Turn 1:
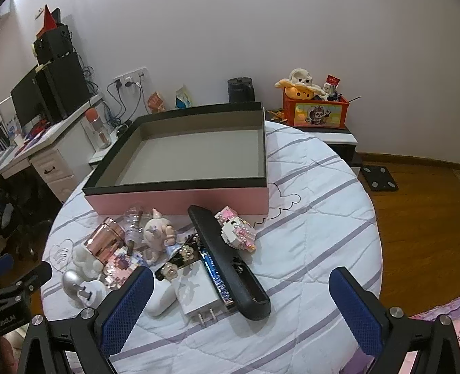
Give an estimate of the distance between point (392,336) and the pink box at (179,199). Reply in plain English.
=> 25.4 cm or so.
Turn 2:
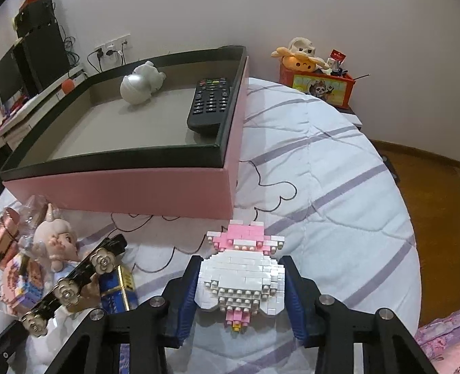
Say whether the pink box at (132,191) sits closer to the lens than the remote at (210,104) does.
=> Yes.
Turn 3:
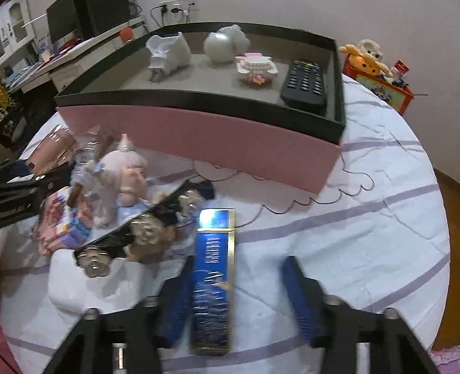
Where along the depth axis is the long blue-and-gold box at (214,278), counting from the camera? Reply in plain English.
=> 10.1 cm or so.
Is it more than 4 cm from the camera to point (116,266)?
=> Yes.
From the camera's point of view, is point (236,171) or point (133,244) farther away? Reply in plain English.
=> Farther: point (236,171)
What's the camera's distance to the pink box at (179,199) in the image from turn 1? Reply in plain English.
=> 26.2 cm from the camera.
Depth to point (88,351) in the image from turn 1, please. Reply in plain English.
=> 3.9 cm, roughly.
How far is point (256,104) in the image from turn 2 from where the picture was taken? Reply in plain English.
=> It's roughly 23.7 cm from the lens.
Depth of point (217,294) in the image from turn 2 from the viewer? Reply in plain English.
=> Maybe 8.8 cm.
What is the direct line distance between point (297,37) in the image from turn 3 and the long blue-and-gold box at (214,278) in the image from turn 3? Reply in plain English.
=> Close to 31.6 cm.
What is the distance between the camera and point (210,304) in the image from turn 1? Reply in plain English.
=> 17.7 cm from the camera.
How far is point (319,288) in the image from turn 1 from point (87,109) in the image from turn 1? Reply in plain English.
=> Somewhere around 139.4 cm.
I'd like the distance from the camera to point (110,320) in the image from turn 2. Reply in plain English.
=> Estimated at 6.1 cm.
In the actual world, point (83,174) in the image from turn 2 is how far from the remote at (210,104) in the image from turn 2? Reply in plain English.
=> 13.9 cm
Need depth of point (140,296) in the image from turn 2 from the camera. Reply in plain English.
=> Around 10.7 cm.
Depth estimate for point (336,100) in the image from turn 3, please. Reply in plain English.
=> 12.6 cm from the camera.
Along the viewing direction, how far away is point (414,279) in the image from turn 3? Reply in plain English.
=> Its depth is about 9.4 cm.
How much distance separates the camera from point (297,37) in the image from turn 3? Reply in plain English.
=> Roughly 23.5 cm from the viewpoint.
